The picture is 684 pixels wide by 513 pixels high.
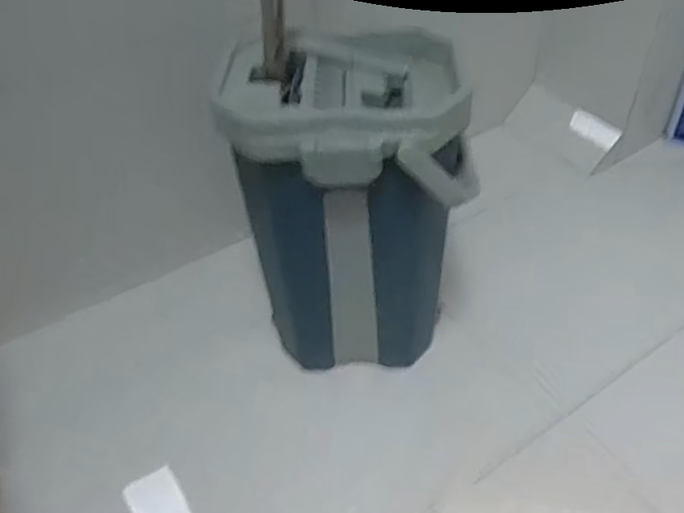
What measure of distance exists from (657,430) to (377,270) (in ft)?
1.466

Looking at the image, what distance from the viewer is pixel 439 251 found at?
2.650ft

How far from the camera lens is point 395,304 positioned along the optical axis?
32.75 inches

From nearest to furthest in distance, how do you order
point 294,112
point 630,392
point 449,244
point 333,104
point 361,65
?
point 294,112 → point 333,104 → point 361,65 → point 630,392 → point 449,244

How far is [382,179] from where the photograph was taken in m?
0.680

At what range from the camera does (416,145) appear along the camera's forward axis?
0.611 metres

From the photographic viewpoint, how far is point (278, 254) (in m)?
0.786

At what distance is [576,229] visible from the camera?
1355mm

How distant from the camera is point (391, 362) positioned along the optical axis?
907mm

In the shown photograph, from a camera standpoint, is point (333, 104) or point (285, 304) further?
point (285, 304)

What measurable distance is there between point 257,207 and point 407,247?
0.193 m

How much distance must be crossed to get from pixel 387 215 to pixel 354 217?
0.148ft

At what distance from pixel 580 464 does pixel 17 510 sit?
0.731 metres

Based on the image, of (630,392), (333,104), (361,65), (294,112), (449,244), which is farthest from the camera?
(449,244)

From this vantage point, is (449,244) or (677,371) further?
(449,244)

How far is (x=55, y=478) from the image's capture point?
84.6 centimetres

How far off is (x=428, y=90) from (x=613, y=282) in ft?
2.757

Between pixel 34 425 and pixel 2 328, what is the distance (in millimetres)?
216

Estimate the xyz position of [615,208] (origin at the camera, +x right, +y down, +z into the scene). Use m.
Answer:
(0.614, -0.108, 1.338)

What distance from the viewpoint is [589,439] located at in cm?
80.6

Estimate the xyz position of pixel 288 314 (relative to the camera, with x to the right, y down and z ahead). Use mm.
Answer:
(-73, 81, 863)

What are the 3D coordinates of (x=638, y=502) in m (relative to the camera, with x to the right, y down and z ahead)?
(0.373, 0.310, 0.747)

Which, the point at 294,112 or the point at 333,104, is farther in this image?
the point at 333,104
